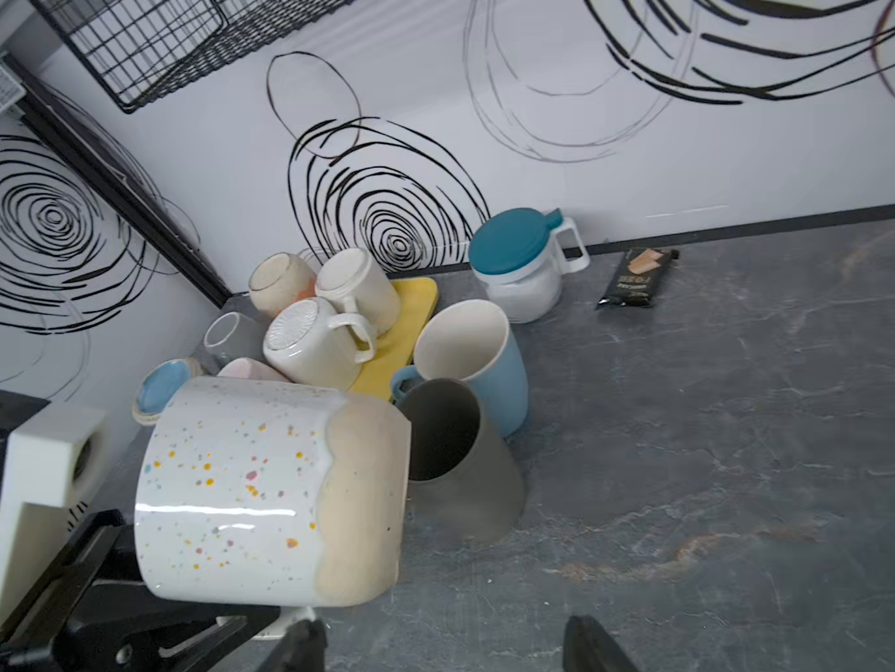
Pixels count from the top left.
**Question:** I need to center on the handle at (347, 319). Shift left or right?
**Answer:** Easy: left.

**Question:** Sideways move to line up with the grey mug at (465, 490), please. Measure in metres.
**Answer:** Probably 0.017 m to the right.

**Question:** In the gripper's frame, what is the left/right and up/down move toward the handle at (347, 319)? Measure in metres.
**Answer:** The alignment correction needed for the handle at (347, 319) in the gripper frame is 0.100 m to the left and 0.065 m down.

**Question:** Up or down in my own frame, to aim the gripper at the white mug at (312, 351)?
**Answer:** Go down.

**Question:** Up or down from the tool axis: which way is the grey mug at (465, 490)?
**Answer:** To aim directly at the grey mug at (465, 490), the end effector must shift, in its own frame, down.

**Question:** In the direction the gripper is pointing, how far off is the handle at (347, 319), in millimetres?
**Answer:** 400 mm in the pointing direction.

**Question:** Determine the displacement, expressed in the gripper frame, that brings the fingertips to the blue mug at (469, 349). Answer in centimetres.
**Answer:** Go 2.6 cm to the right, 5.6 cm down and 29.5 cm forward.

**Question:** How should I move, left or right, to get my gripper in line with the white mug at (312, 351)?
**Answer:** Going by the photo, left.

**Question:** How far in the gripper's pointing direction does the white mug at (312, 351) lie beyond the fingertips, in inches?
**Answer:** The white mug at (312, 351) is 15.2 in ahead.

